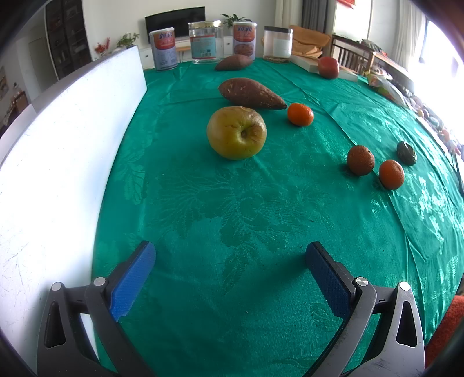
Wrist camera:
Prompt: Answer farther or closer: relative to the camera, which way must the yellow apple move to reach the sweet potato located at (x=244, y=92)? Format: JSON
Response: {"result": "farther"}

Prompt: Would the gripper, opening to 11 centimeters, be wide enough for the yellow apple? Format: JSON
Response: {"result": true}

